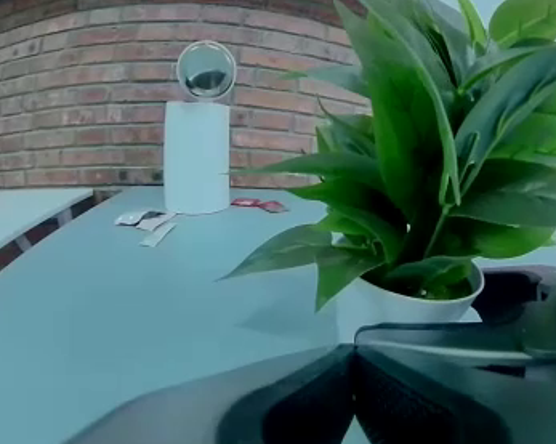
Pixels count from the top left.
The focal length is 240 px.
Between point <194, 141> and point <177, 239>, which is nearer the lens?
Point <177, 239>

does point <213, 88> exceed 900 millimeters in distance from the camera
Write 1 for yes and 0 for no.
0

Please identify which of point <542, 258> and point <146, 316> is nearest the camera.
Point <146, 316>

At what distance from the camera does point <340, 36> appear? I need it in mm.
About 597 millimeters

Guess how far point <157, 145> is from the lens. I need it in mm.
About 671 millimeters

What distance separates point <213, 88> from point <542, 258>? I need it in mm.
About 817 millimeters

